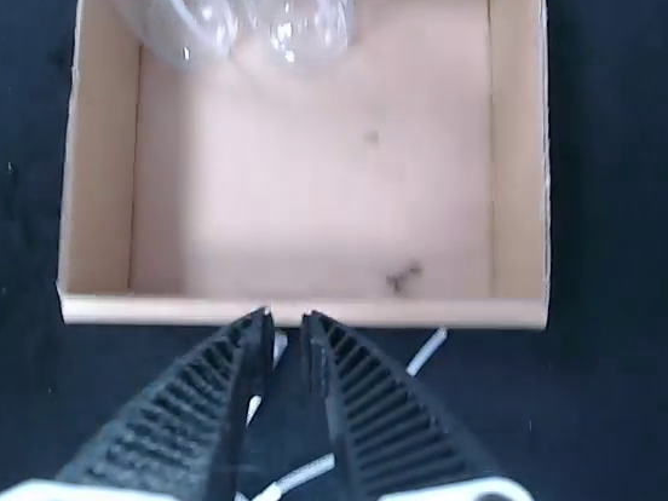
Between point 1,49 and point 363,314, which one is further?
point 1,49

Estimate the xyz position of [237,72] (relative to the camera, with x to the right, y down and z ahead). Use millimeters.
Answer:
(-42, -79, 242)

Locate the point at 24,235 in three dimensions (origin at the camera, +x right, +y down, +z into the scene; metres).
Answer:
(-0.131, -0.006, 0.231)

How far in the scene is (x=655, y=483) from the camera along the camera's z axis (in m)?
0.216

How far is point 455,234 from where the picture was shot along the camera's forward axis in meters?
0.227

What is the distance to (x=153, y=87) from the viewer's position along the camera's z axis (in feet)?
0.782

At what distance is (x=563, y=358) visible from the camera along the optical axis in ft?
0.725

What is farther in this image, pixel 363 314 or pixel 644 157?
pixel 644 157

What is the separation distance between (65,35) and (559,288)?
0.789 ft

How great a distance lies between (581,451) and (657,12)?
19.6cm

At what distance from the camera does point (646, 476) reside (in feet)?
0.710

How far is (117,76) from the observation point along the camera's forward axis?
21.9 cm

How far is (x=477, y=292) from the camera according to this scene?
0.225m

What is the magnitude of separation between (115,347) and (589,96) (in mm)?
232

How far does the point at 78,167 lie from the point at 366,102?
119mm

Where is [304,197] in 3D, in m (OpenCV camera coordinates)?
(-0.012, -0.022, 0.229)

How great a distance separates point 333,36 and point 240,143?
2.37 inches

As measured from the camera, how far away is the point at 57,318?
22.8cm

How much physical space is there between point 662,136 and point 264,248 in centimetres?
18.0

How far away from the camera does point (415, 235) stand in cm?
22.7
